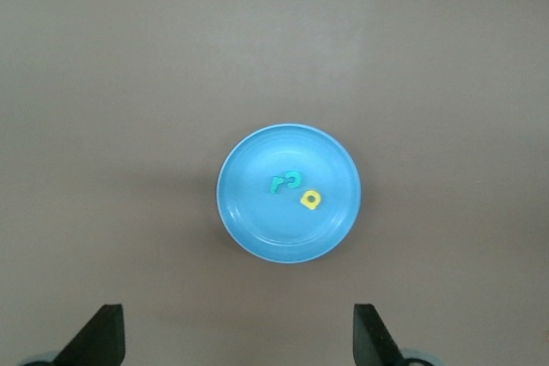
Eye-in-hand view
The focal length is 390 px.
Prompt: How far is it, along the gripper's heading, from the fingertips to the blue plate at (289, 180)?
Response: 391 mm

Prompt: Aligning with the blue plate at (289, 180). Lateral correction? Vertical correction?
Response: Right by 44 mm, up by 7 mm

